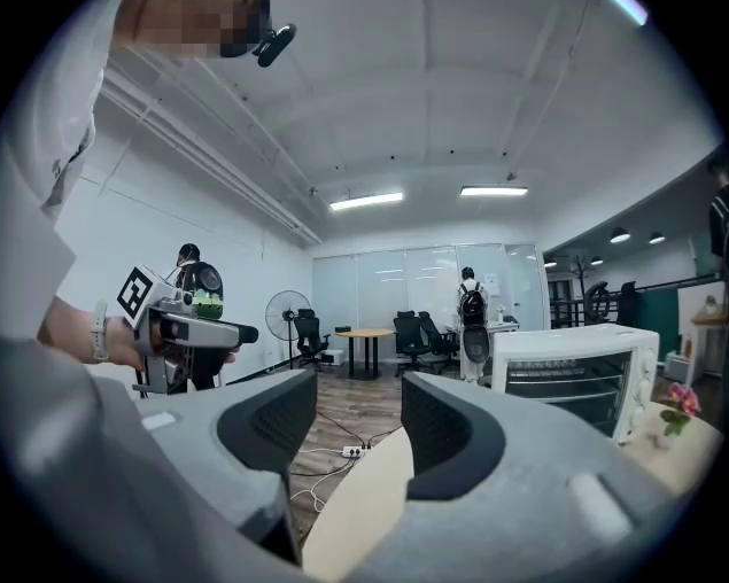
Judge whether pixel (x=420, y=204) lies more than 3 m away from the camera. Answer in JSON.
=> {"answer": true}
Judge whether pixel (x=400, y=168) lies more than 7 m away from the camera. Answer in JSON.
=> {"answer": false}
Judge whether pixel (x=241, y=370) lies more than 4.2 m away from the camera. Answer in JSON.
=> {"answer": false}
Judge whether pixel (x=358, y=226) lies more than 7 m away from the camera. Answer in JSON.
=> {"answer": false}
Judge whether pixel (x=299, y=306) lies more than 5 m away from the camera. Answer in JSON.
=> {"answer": false}
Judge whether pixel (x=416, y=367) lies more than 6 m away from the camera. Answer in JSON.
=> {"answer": false}
